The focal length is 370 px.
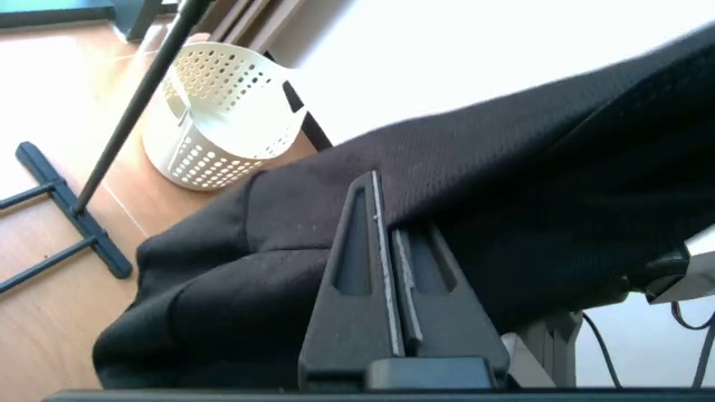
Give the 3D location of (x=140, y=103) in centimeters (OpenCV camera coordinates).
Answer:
(-33.0, -15.2, 55.6)

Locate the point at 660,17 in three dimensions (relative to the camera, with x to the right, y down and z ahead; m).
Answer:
(0.786, -0.475, 0.925)

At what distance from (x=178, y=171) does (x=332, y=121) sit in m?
0.674

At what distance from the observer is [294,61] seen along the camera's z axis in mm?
1449

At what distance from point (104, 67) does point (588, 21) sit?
139.5 cm

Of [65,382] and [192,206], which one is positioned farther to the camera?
[192,206]

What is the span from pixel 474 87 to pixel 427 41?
0.216 meters

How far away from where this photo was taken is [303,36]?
1.378 m

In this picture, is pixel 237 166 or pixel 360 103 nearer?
pixel 237 166

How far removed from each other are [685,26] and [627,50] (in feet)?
0.389

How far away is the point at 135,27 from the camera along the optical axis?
1133 mm

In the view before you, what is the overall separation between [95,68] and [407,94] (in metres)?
0.982

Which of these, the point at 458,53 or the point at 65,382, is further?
the point at 458,53

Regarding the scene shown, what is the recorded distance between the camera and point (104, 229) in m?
0.916

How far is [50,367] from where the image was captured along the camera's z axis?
761mm

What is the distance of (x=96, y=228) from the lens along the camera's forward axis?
0.894 metres

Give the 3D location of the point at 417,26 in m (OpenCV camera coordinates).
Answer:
(0.205, -0.575, 1.183)

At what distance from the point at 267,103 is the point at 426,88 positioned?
545 millimetres

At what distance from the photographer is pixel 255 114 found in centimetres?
122.2

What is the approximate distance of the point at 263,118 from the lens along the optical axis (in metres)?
1.214

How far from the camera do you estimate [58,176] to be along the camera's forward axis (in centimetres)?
87.5
